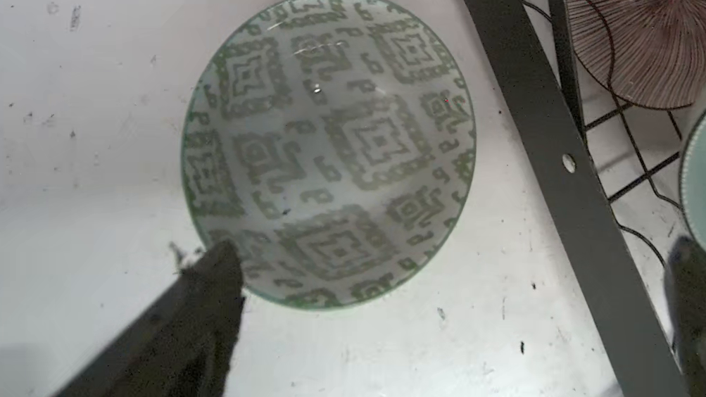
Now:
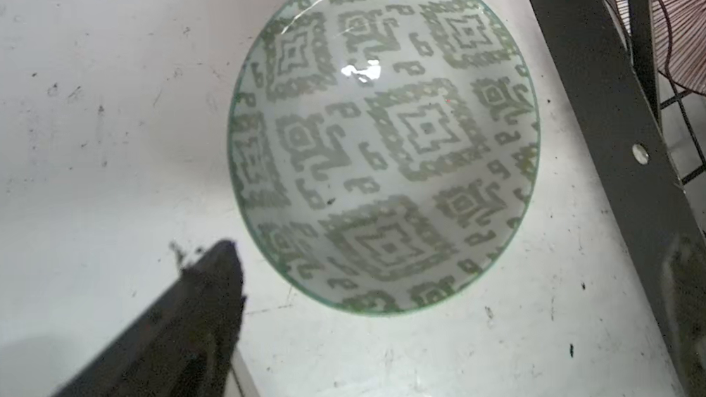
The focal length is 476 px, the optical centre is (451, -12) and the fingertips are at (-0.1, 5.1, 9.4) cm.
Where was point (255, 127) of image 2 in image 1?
[209, 143]
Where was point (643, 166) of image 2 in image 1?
[572, 174]
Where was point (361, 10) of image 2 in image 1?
[312, 33]
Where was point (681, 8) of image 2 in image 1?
[624, 25]
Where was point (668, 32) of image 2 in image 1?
[611, 48]
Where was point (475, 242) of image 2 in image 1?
[415, 242]
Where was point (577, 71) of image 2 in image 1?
[514, 85]
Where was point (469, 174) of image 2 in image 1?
[417, 182]
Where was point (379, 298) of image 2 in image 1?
[321, 295]
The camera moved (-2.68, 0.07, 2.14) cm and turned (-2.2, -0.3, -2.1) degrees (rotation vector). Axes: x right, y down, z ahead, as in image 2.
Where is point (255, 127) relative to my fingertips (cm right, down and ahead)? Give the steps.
In image 1: (209, 143)
Lens distortion: small
Without the rotation = (209, 143) rotated by (2.2, 0.3, 2.1) degrees = (210, 114)
Disparity in x = 210 - 255 = -45 px
Pixels from centre = 210 - 451 = -241 px
Depth = (focal length × move right - pixels from centre × move ahead) / disparity = (476 × (-2.68) - (-241) × 2.14) / (-45) = (-1275.68 - (-515.74)) / (-45) = -759.94 / (-45) = 16.9 cm
Right of the camera ≈ -7.0 cm
Down from the camera ≈ 4.6 cm
From the fingertips = (right, down, depth) - fingertips = (-7.0, 4.6, 16.9) - (-0.1, 5.1, 9.4) = (-6.9, -0.5, 7.5) cm
Between the fingers? no
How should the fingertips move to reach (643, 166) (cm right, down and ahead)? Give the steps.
In image 1: (572, 174)
Lens distortion: small
Without the rotation = (572, 174) rotated by (2.2, 0.3, 2.1) degrees = (566, 158)
Disparity in x = 566 - 643 = -77 px
Pixels from centre = 566 - 451 = 115 px
Depth = (focal length × move right - pixels from centre × move ahead) / disparity = (476 × (-2.68) - 115 × 2.14) / (-77) = (-1275.68 - 246.1) / (-77) = -1521.78 / (-77) = 19.8 cm
Right of the camera ≈ 8.0 cm
Down from the camera ≈ 7.0 cm
From the fingertips = (right, down, depth) - fingertips = (8.0, 7.0, 19.8) - (-0.1, 5.1, 9.4) = (8.1, 1.9, 10.4) cm
Between the fingers? no
